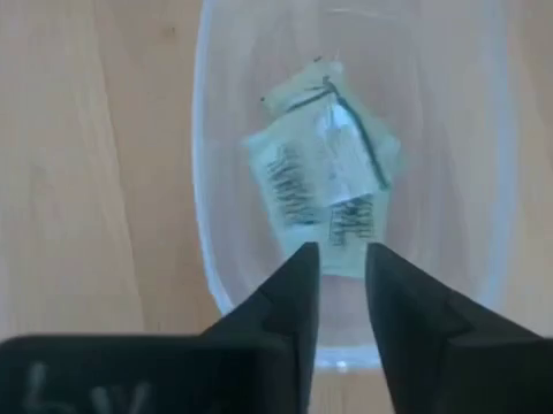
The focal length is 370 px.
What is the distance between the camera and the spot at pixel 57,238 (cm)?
15.4 cm

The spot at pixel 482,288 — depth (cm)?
15.8 cm

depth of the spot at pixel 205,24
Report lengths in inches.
6.3 in

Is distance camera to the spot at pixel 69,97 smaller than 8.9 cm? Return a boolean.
False

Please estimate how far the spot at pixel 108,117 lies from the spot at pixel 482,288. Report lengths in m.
0.174 m

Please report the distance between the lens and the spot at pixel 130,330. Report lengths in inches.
6.0 in

